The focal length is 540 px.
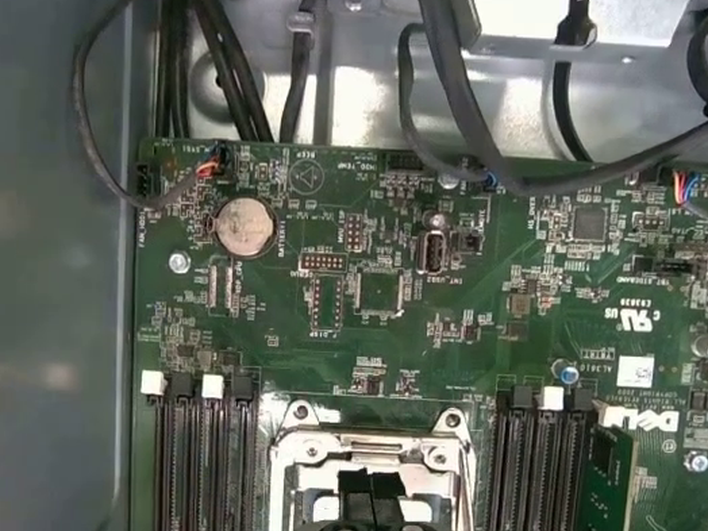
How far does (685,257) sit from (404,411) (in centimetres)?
11.9

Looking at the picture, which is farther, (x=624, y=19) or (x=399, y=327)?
(x=399, y=327)

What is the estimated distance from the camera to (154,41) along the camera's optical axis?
0.208 metres

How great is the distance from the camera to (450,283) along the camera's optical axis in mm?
198

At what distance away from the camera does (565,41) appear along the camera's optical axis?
116 millimetres

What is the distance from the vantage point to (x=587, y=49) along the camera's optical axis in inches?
4.57

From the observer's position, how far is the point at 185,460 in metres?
0.195

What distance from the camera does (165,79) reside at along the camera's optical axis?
0.678ft

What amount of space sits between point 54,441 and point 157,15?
15.9 cm

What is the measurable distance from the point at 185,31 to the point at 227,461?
0.165 meters

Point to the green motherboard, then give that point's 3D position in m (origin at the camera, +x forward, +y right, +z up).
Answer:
(449, 310), at (0.198, 0.035, -0.017)

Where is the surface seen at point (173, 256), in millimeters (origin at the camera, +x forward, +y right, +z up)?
(193, -66, 3)

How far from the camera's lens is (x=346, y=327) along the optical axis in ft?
0.648

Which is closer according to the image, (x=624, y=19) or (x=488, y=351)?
(x=624, y=19)

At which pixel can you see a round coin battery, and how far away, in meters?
(243, 227), 0.189 meters

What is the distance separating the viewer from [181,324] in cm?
19.6

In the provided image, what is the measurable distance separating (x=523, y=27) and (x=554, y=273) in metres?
0.109

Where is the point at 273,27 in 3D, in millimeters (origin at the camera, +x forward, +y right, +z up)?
(209, -31, 92)
